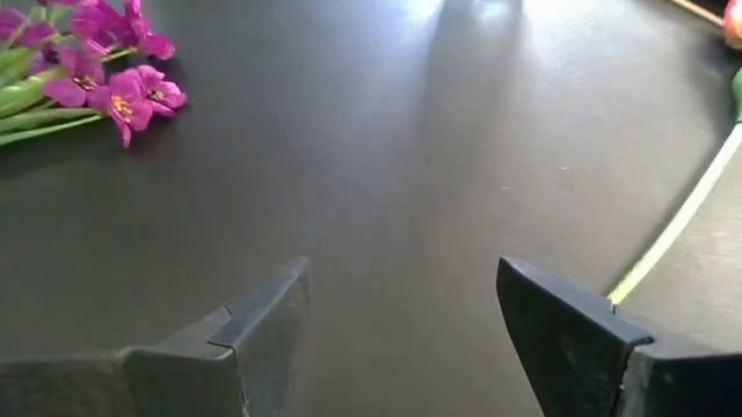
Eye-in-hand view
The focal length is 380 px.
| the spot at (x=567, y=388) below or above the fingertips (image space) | below |
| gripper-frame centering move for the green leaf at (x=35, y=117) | left: 19 cm and up: 3 cm |
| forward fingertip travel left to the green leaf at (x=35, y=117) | 10 cm |
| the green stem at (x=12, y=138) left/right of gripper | left |
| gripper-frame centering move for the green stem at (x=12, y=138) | left: 20 cm and up: 2 cm |
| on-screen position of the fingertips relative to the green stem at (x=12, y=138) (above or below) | below |
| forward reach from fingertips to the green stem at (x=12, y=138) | 10 cm |
